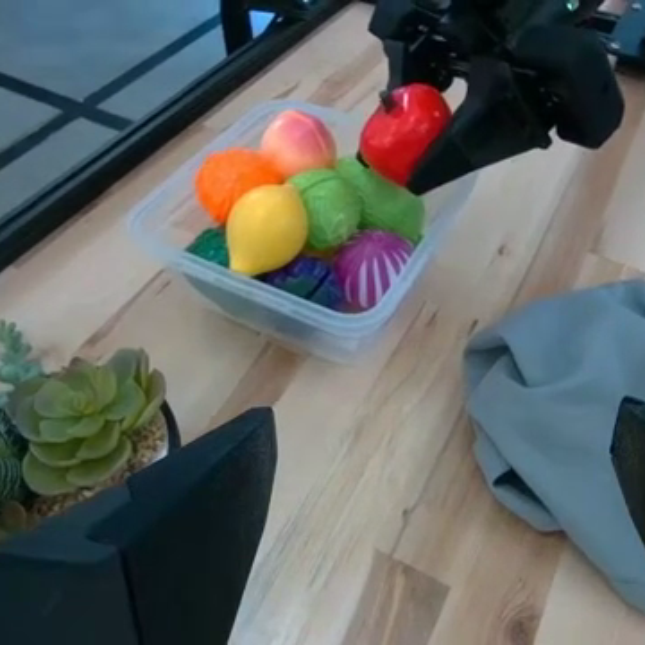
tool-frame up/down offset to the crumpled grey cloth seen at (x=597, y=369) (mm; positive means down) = 66
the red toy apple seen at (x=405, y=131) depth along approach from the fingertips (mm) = 236
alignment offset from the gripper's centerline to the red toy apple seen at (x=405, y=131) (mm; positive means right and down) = -1, -48
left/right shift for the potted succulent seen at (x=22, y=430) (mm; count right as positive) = -161
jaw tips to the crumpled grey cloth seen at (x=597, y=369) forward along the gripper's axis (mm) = 177
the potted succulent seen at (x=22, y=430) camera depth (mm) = 237
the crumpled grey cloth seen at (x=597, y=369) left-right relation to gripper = right
